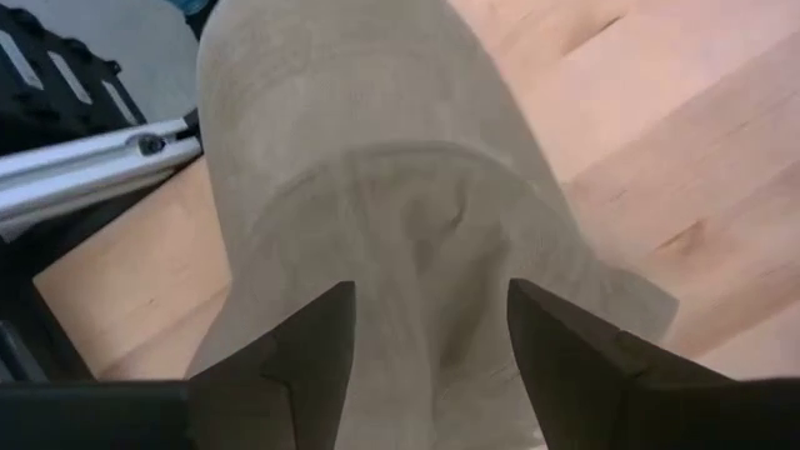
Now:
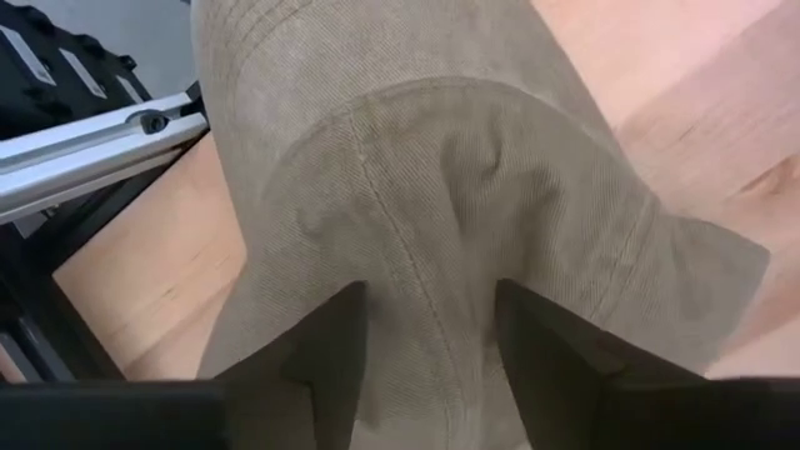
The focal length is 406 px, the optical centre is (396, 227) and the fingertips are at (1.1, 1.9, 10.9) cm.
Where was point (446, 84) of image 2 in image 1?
[423, 147]
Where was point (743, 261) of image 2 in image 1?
[656, 308]
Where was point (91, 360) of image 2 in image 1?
[65, 363]
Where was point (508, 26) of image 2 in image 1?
[480, 98]
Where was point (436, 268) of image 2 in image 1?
[398, 302]
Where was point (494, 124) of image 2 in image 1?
[459, 184]
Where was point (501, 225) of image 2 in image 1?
[461, 267]
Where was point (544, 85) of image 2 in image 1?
[505, 151]
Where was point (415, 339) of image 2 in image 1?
[381, 361]
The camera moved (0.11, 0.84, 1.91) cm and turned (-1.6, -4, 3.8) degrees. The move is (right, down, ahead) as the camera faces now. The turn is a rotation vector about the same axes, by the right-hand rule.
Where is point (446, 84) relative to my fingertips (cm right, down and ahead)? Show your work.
Same point in image 1: (423, 147)
Lens distortion: small
With the camera's turn undone = (423, 147) rotated by (1.6, 4, -3.8) degrees = (446, 132)
Shift in y = 132 - 84 = 48 px
Pixels from centre = 132 - 227 = -95 px
Depth = (focal length × move down - pixels from centre × move ahead) / shift = (406 × 0.84 - (-95) × 1.91) / 48 = (341.04 - (-181.45)) / 48 = 522.49 / 48 = 10.9 cm
Right of the camera = (x - centre x) × depth / focal length = (446 - 396) × 10.9 / 406 = 1.3 cm
Down from the camera = (y - centre y) × depth / focal length = (84 - 227) × 10.9 / 406 = -3.8 cm
Offset = (right, down, depth) - fingertips = (1.3, -3.8, 10.9) - (1.1, 1.9, 10.9) = (0.2, -5.7, 0.0) cm
Between the fingers? no
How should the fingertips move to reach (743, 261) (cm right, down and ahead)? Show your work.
Same point in image 1: (656, 308)
Lens distortion: small
With the camera's turn undone = (656, 308) rotated by (1.6, 4, -3.8) degrees = (701, 281)
Shift in x = 701 - 743 = -42 px
Pixels from centre = 701 - 396 = 305 px
Depth = (focal length × move right - pixels from centre × move ahead) / shift = (406 × 0.11 - 305 × 1.91) / (-42) = (44.66 - 582.55) / (-42) = -537.89 / (-42) = 12.8 cm
Right of the camera ≈ 11.1 cm
Down from the camera ≈ 1.1 cm
Offset = (right, down, depth) - fingertips = (11.1, 1.1, 12.8) - (1.1, 1.9, 10.9) = (10.0, -0.8, 1.9) cm
Between the fingers? no
